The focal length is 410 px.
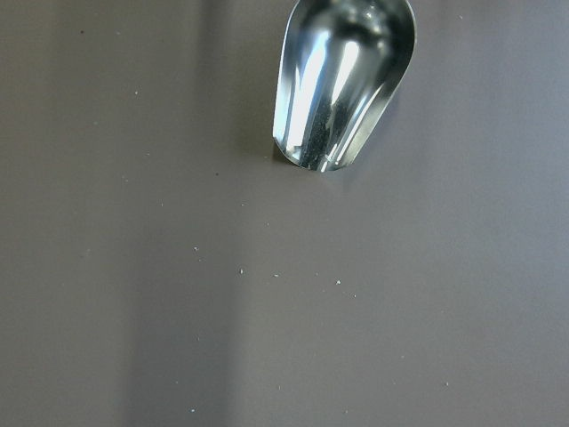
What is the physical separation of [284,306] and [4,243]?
0.784 ft

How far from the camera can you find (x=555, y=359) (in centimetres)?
33.8

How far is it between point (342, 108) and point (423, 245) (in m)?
0.131

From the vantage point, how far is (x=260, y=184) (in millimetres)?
344

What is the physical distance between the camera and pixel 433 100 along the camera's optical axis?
34.5 centimetres

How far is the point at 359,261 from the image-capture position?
0.342 meters

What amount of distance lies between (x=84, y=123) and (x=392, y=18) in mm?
263

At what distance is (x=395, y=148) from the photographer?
34.4 cm

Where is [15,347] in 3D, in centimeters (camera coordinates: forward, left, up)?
(33.9, 22.4, -11.2)

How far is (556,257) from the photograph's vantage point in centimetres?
34.1

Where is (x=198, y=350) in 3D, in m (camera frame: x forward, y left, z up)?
(0.339, 0.072, -0.114)

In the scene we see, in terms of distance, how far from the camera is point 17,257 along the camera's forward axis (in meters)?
0.342

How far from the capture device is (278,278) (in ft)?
1.120

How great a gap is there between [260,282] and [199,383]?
0.097 metres

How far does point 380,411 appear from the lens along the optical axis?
0.337 meters

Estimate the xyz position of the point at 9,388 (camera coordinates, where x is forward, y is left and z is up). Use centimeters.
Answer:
(33.8, 22.9, -14.6)

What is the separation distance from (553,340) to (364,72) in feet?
0.883

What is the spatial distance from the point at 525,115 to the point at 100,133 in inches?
14.09
